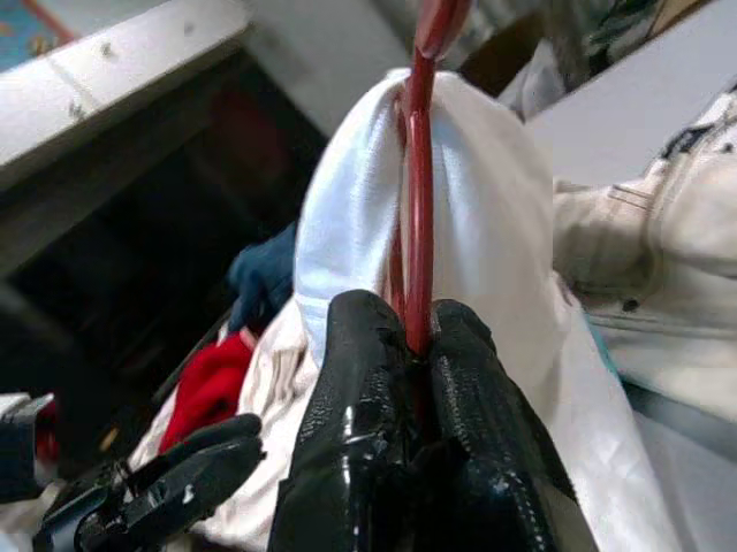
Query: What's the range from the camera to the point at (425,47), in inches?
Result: 3.4 in.
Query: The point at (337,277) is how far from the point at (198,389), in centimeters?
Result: 60.9 cm.
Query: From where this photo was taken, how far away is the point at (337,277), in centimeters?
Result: 13.9 cm.
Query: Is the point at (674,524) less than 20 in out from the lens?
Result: Yep.
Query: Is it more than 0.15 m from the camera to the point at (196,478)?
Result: Yep.
